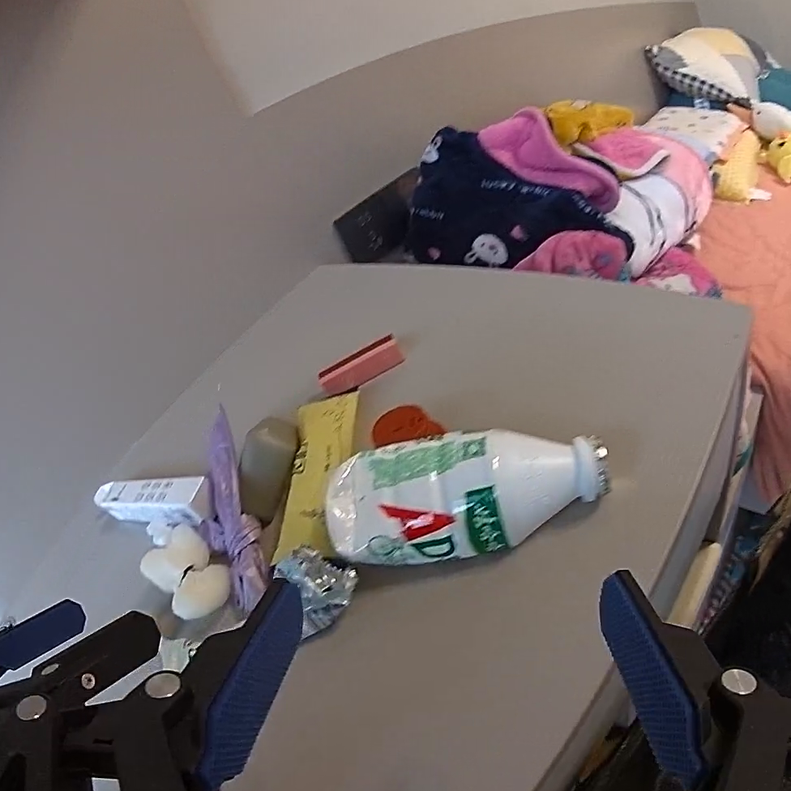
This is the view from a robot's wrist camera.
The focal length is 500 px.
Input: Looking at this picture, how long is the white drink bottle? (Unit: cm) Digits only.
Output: 14.0
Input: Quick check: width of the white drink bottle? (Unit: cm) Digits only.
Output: 6.0
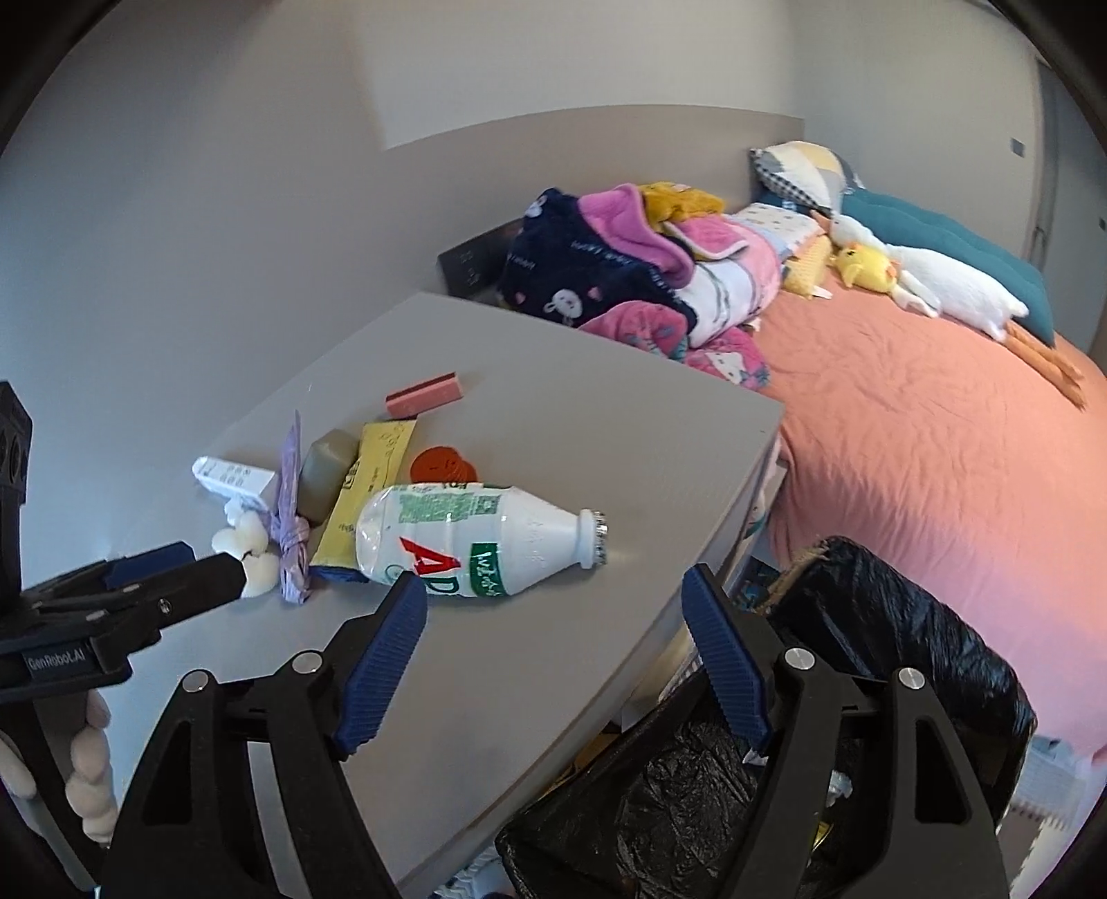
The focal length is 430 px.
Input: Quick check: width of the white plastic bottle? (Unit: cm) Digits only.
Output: 6.1
